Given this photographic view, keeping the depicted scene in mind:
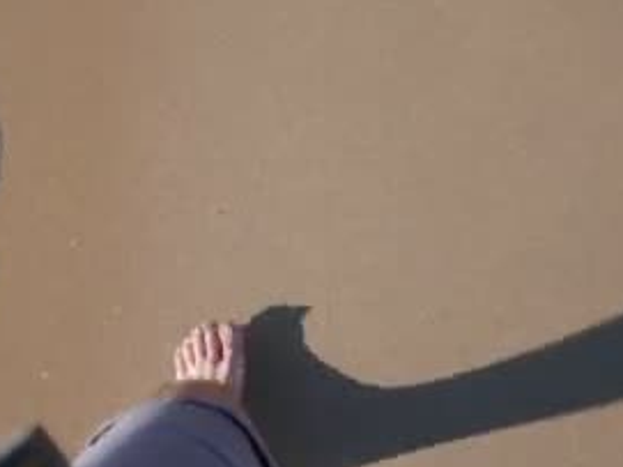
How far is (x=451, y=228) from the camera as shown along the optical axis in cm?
167

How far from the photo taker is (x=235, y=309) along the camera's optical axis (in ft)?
5.63

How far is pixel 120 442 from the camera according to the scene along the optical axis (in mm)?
1332

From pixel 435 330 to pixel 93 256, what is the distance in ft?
1.47

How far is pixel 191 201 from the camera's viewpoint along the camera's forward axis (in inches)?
67.9

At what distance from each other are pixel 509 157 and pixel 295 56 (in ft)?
0.98

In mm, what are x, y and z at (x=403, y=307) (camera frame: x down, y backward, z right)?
(90, -1665, 112)

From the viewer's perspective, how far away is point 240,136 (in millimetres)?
1727

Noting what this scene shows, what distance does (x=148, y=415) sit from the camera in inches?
54.5

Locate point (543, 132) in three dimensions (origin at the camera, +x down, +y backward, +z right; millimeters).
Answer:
(-123, -1666, 282)

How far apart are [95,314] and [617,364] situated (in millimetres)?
650

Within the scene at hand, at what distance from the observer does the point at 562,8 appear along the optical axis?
1.69 metres

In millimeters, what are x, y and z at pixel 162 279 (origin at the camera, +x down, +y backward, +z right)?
(59, -1728, -191)

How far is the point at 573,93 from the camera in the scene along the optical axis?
167cm

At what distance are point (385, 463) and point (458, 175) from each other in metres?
0.36

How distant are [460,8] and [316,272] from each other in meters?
0.38

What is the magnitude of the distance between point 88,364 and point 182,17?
1.52 ft

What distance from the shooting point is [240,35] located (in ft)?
5.73
